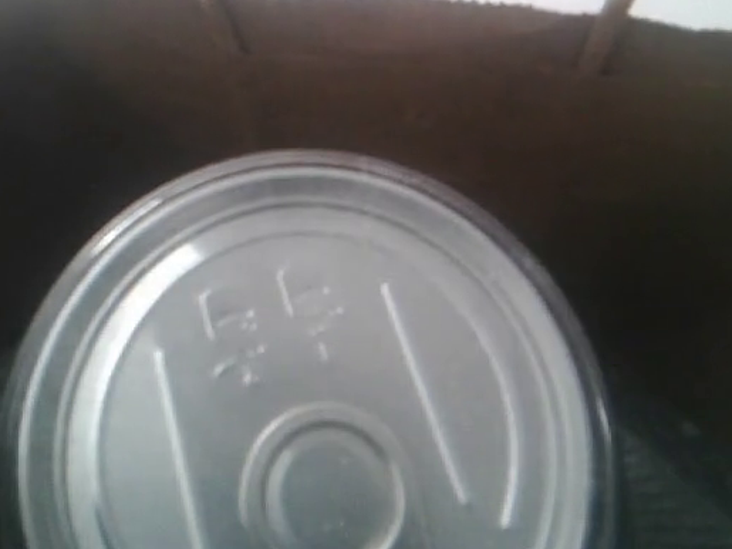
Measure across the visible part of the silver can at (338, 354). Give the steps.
True size ≈ 6.9 cm
Edge pixels: (17, 354), (593, 354)
Apparent size = 593 − 17 = 576 px
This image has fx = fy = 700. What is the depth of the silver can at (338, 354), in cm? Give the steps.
Distance = focal length × true size ÷ apparent size = 700 × 6.9 ÷ 576 = 8.4 cm
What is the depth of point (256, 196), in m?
0.09
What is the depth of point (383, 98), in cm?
14.6
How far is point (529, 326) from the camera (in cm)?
8.6
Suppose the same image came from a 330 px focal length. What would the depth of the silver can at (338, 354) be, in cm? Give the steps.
Distance = focal length × true size ÷ apparent size = 330 × 6.9 ÷ 576 = 4.0 cm
